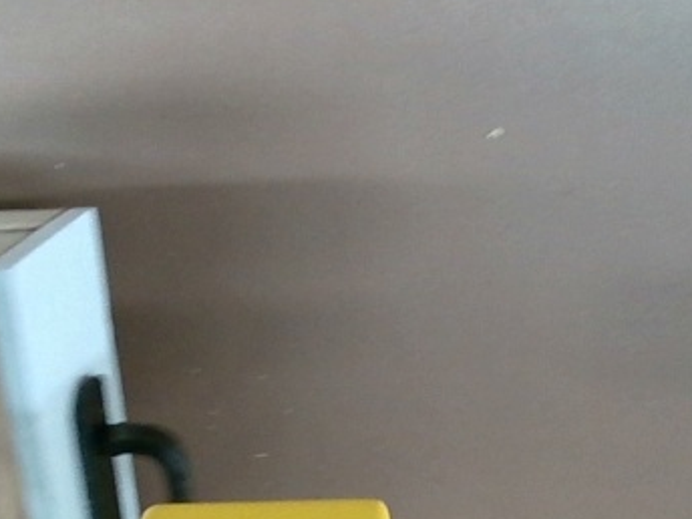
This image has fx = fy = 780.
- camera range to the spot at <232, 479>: 45 centimeters
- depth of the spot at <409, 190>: 40 centimeters
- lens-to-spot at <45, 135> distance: 40 centimeters
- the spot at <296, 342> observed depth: 43 centimeters
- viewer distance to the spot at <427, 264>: 41 centimeters
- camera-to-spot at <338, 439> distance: 44 centimeters
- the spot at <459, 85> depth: 39 centimeters
